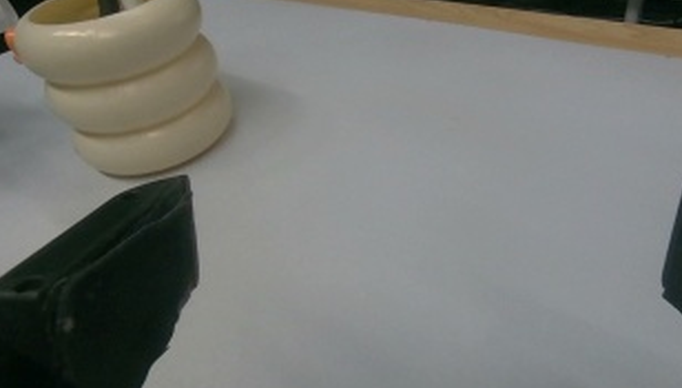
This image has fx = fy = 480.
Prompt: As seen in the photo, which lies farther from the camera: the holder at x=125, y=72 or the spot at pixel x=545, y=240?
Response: The holder at x=125, y=72

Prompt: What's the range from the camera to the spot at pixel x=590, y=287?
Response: 7.9 inches

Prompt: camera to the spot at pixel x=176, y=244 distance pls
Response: 3.0 inches

